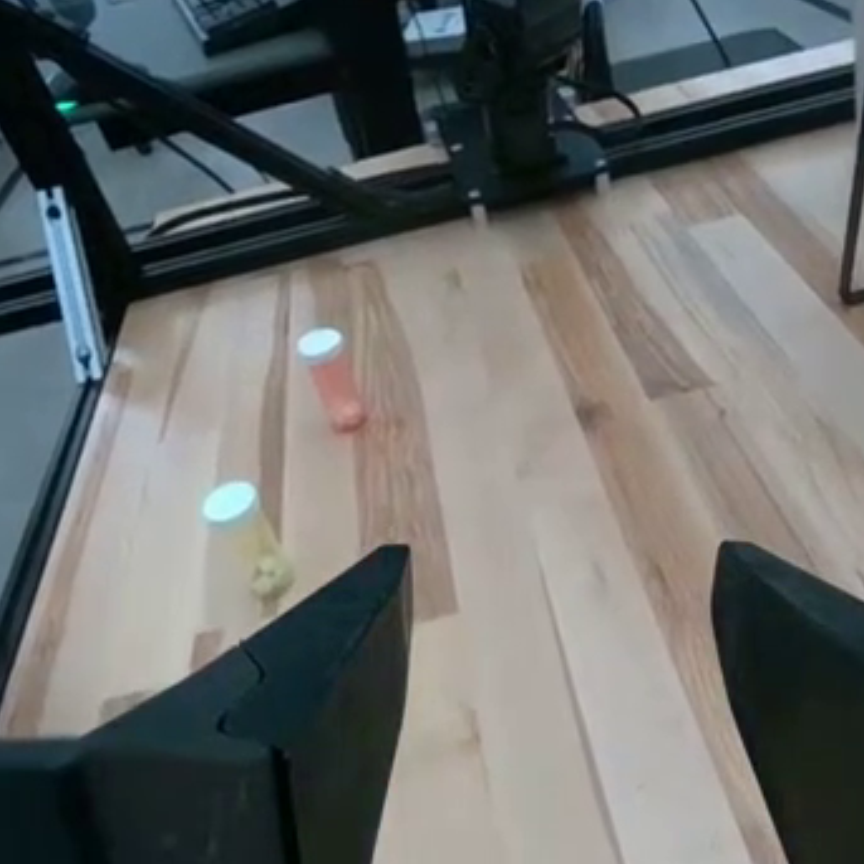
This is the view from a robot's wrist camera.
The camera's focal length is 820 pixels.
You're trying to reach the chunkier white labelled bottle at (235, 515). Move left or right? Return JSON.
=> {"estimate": "left"}
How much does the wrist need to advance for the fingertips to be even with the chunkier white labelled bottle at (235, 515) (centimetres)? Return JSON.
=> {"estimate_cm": 25.4}
